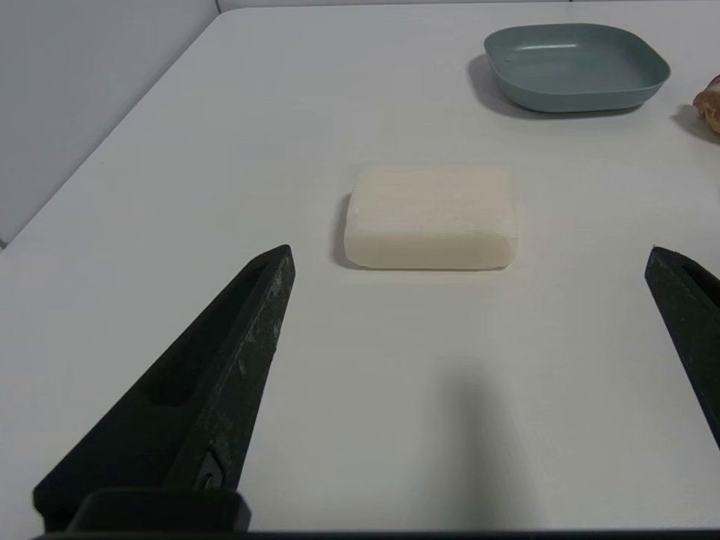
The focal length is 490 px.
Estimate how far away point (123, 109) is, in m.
0.38
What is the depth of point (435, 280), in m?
0.24
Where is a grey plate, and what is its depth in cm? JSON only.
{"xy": [571, 68], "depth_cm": 40.7}
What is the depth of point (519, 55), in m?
0.42
